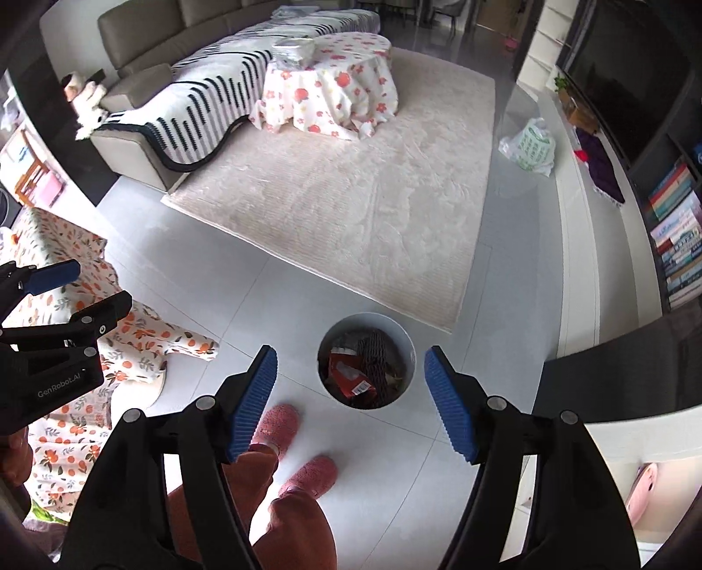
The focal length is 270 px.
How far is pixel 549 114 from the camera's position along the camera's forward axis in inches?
58.89

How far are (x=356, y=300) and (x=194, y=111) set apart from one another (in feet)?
3.606

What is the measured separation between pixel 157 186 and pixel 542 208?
78.74 inches

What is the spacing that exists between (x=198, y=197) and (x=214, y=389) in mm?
864

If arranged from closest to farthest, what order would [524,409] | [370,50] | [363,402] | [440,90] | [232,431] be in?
1. [232,431]
2. [363,402]
3. [524,409]
4. [370,50]
5. [440,90]

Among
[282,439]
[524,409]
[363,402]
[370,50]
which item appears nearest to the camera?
[363,402]

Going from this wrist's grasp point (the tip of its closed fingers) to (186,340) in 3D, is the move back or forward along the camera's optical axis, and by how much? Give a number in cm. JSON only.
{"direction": "forward", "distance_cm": 37.5}

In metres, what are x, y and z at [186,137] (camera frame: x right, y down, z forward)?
(-0.738, -0.655, 0.926)

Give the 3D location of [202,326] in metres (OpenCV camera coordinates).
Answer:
(-0.531, 0.160, 0.859)

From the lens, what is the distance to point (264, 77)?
113.7cm

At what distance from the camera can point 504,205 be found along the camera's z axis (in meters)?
1.143

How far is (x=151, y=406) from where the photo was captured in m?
0.719

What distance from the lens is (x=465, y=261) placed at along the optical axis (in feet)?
3.251

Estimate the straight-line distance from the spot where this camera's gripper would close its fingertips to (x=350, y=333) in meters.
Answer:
0.627

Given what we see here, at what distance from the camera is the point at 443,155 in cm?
124.7

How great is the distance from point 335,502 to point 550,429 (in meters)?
0.871

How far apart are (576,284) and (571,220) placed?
1.341ft

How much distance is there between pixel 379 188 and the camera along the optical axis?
1.121 m

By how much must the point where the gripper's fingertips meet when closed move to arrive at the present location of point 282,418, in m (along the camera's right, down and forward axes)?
(-0.204, 0.368, 0.588)

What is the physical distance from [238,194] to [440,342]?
1.026 meters

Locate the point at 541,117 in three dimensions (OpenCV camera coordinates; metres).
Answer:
(1.763, -1.525, 1.677)

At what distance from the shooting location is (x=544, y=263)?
1019mm

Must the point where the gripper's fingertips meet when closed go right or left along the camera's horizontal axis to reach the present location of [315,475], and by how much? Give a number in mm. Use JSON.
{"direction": "left", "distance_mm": 103}

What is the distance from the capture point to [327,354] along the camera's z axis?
2.102 ft

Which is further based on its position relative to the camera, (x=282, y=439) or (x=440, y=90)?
(x=440, y=90)

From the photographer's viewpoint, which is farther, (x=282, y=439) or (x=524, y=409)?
(x=524, y=409)

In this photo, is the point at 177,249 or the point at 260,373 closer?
the point at 260,373
